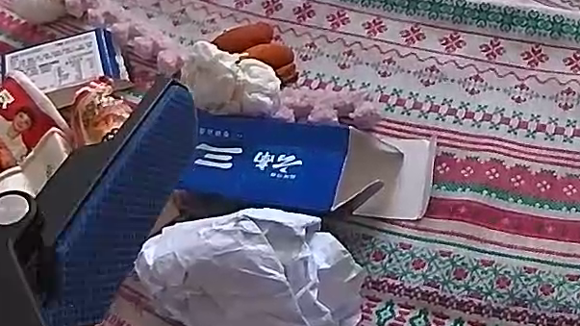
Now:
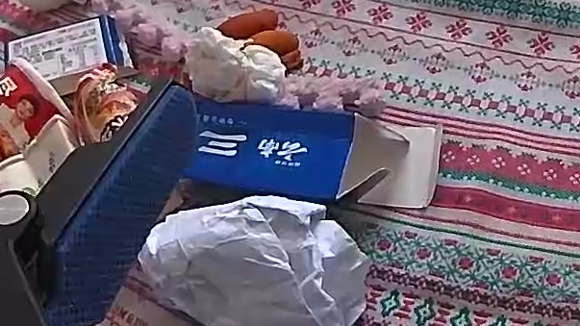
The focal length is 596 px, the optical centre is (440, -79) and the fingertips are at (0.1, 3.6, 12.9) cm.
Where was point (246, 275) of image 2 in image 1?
[243, 286]
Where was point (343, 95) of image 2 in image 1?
[338, 108]
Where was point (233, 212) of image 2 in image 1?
[229, 224]
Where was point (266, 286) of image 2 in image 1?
[262, 297]
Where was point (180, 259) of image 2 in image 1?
[176, 270]
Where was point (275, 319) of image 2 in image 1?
out of view
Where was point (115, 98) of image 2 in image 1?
[112, 111]
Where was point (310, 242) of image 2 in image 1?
[305, 254]
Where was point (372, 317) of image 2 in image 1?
out of view
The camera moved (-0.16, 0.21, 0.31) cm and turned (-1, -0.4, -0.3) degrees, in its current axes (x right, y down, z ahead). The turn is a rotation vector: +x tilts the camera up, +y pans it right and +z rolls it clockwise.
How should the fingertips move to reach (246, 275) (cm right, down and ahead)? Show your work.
Match in image 1: (243, 286)
Lens distortion: too large to triangulate
Depth by eye ~ 21.9 cm
Right of the camera ~ -8.6 cm
Down from the camera ~ 15.7 cm
From the fingertips = (right, down, depth) - fingertips = (-8.6, 15.7, 21.9) - (0.1, 3.6, 12.9) = (-8.7, 12.1, 9.0) cm
Between the fingers? no
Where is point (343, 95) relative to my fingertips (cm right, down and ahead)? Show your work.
Match in image 1: (338, 108)
Lens distortion: small
Without the rotation = (338, 108) rotated by (1, 0.4, 0.3) degrees = (342, 96)
Shift in x = 342 - 343 = -1 px, too small to triangulate
Depth by eye ~ 35.6 cm
Right of the camera ~ -6.0 cm
Down from the camera ~ 10.8 cm
From the fingertips = (right, down, depth) - fingertips = (-6.0, 10.8, 35.6) - (0.1, 3.6, 12.9) = (-6.1, 7.2, 22.7) cm
Between the fingers? no
